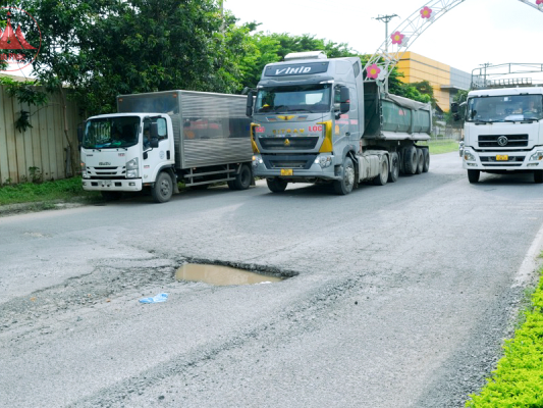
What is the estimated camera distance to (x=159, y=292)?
239 inches

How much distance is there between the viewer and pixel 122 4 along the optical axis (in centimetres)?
1713

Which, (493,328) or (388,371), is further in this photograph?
(493,328)

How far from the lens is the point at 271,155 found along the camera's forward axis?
47.3 ft

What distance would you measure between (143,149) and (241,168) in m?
4.37

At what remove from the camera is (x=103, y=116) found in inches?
544

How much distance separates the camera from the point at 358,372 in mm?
3958

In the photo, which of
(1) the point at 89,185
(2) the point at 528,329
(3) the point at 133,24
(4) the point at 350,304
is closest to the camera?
(2) the point at 528,329

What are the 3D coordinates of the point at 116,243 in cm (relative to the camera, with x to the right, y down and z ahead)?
(-235, 59, 860)

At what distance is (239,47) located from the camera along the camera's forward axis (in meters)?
20.1

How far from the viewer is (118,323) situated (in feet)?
16.5

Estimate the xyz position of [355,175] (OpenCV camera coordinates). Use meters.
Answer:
(2.29, -0.77, 15.54)

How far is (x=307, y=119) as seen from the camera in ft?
45.3

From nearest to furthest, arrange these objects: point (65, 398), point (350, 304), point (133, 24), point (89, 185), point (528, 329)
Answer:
point (65, 398), point (528, 329), point (350, 304), point (89, 185), point (133, 24)

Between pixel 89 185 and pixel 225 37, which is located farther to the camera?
pixel 225 37

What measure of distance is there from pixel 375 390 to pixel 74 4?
15.0 meters

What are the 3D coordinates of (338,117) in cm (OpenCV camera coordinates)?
(166, -213, 1402)

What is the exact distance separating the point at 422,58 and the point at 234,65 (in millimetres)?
64108

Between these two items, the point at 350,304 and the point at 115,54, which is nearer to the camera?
the point at 350,304

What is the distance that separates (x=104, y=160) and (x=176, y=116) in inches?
85.6

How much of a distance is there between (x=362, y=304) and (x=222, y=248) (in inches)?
121

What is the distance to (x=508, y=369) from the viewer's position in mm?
3655

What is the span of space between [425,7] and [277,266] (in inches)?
1028
